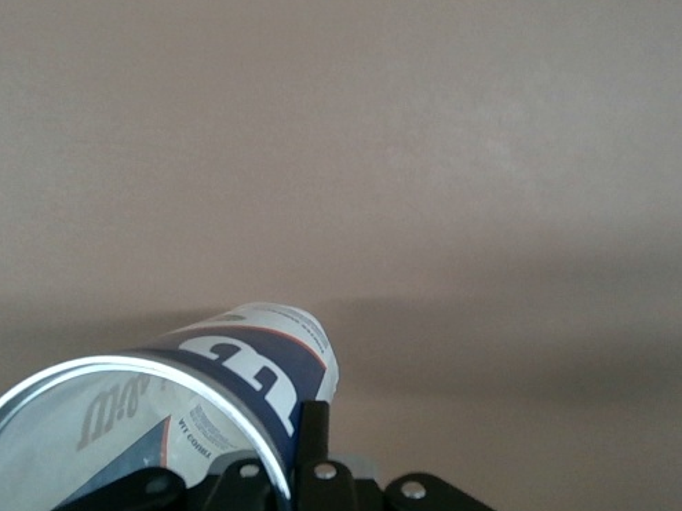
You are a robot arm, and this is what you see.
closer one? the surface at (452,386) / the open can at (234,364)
the open can at (234,364)
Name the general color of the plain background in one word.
Beige
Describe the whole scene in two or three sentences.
A black gripper at the bottom of the view is next to a cylindrical container with a shiny metallic rim and a clear or open end. The container has a white and dark blue label with large white lettering and a thin reddish stripe. Behind it is a plain beige-brown background with soft shadows.
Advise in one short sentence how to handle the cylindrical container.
Grip it gently around its sides so that it isn't crushed.
